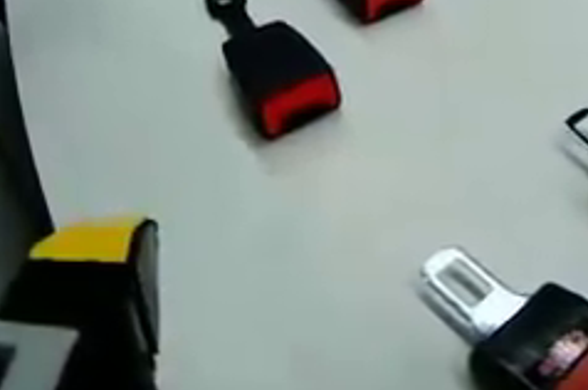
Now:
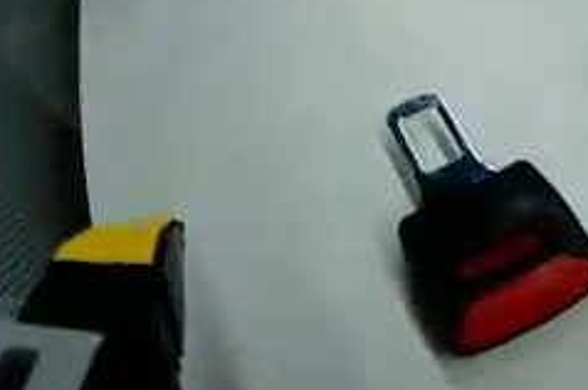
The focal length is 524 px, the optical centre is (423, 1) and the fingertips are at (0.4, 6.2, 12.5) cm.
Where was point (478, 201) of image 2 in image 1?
[527, 318]
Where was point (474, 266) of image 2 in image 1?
[548, 364]
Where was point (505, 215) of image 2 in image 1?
[553, 323]
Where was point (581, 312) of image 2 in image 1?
out of view
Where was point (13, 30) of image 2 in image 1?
out of view
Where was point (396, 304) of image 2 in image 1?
out of view
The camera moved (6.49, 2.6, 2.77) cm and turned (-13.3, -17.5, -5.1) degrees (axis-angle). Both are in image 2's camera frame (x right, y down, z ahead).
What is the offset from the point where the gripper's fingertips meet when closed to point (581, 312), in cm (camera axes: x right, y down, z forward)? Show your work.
Same point in image 1: out of view, so can't triangulate
Depth by eye ≈ 13.3 cm
Right of the camera ≈ 4.8 cm
Down from the camera ≈ 9.4 cm
Offset = (right, down, depth) - fingertips = (4.8, 9.4, 13.3) - (0.4, 6.2, 12.5) = (4.4, 3.2, 0.8) cm
Would the fingertips close on that exact spot? no
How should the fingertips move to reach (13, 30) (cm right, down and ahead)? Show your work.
Same point in image 1: out of view, so can't triangulate
Depth by eye ≈ 23.2 cm
Right of the camera ≈ -23.5 cm
Down from the camera ≈ 1.7 cm
Offset = (right, down, depth) - fingertips = (-23.5, 1.7, 23.2) - (0.4, 6.2, 12.5) = (-23.9, -4.5, 10.7) cm
Would the fingertips close on that exact spot? no
